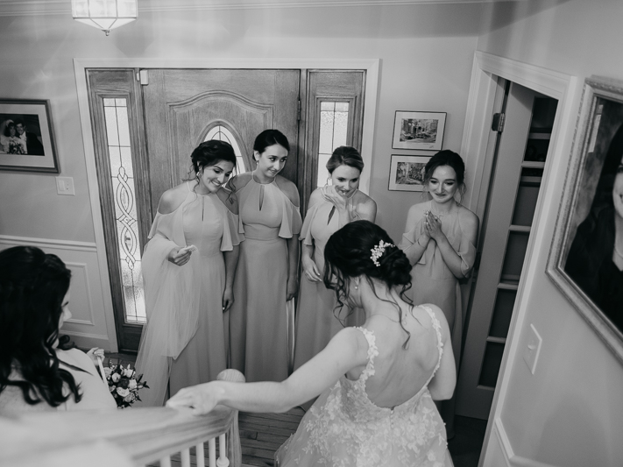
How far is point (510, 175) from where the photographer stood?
266cm

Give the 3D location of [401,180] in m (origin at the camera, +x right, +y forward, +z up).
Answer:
(0.60, 3.06, 0.35)

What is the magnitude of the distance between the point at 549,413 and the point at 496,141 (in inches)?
66.0

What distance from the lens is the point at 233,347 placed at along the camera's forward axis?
3249mm

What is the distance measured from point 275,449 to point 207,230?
1.41 meters

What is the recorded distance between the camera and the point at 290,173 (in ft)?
10.2

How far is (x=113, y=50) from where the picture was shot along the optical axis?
10.0 ft

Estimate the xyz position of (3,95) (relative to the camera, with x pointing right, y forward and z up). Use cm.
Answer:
(-224, 325, 100)

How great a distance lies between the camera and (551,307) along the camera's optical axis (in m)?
1.60

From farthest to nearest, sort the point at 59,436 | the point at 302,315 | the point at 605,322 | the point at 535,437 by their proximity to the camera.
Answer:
the point at 302,315
the point at 535,437
the point at 605,322
the point at 59,436

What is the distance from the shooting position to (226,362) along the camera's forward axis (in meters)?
3.23

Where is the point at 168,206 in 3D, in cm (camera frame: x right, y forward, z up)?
(-89, 281, 17)

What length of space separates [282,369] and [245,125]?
1.73m

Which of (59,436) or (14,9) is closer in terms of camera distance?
(59,436)

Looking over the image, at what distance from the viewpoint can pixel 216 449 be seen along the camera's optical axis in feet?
9.06

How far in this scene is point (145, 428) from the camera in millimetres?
825

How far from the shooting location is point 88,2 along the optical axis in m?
2.24

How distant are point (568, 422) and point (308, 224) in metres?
1.83

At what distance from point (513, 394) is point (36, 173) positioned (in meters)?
3.45

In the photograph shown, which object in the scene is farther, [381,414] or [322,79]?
[322,79]

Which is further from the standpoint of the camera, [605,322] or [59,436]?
[605,322]

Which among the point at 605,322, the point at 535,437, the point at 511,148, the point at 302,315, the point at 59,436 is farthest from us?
the point at 302,315

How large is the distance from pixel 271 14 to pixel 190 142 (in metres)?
0.99
